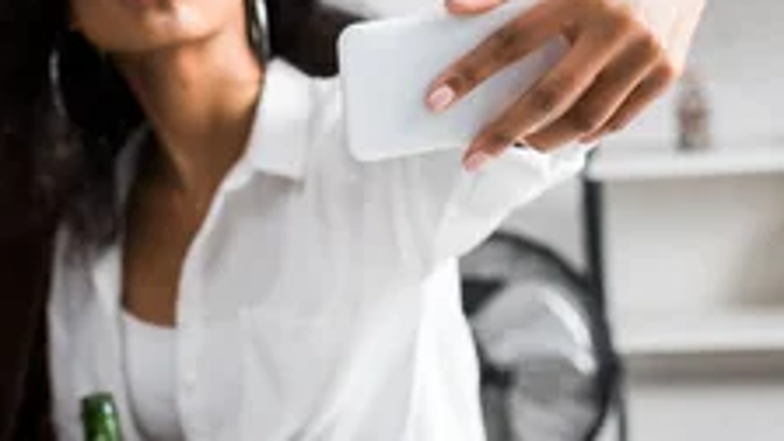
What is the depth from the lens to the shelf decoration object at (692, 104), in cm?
412.1
